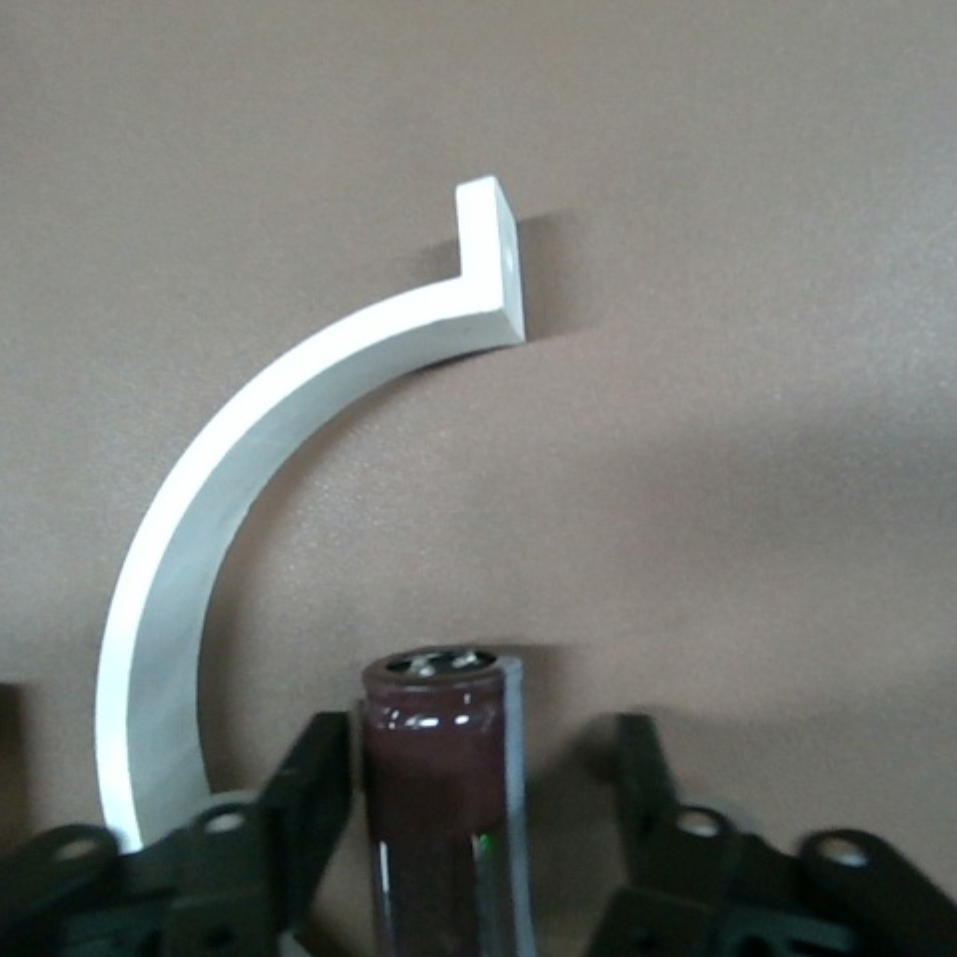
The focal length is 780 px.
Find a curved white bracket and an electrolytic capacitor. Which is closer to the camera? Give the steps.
Curved white bracket: at (152, 778), depth ~ 14.9 cm
Electrolytic capacitor: at (445, 706), depth ~ 12.2 cm
Compare the depths: 12.2 < 14.9
Answer: electrolytic capacitor
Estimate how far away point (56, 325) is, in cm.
17.1
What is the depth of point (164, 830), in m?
0.15
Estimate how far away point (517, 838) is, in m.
0.13
